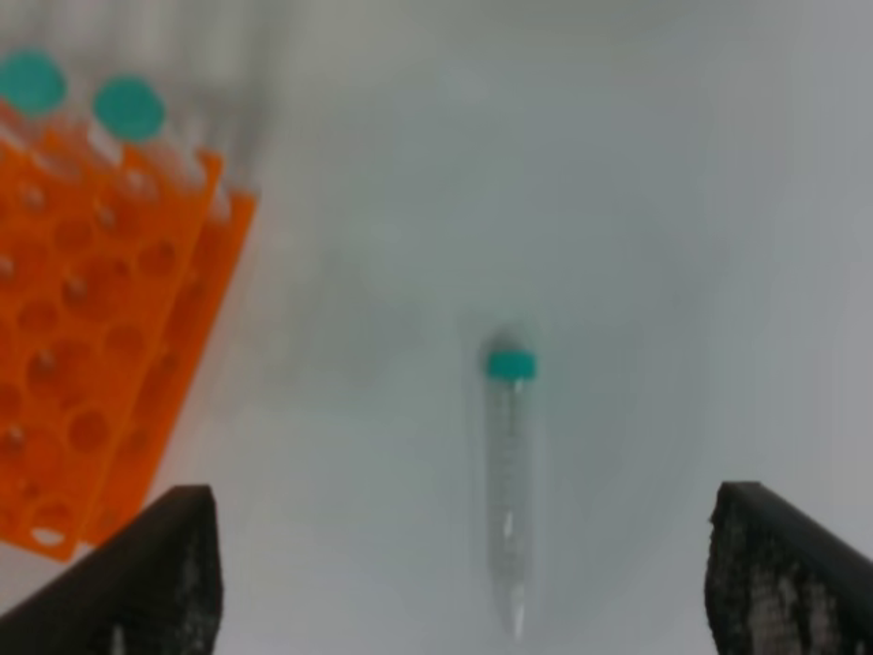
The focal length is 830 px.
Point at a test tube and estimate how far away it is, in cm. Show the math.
Position in the image: (512, 478)
Opposite edges: (486, 486), (529, 486)
Size in the image = 529 − 486 = 43 px
Real size ≈ 1.8 cm
Distance = focal length × real size / size in the image = 830 × 1.8 / 43 = 34.7 cm
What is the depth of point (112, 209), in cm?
33.5
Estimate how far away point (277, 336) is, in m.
0.370
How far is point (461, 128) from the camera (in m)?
0.393
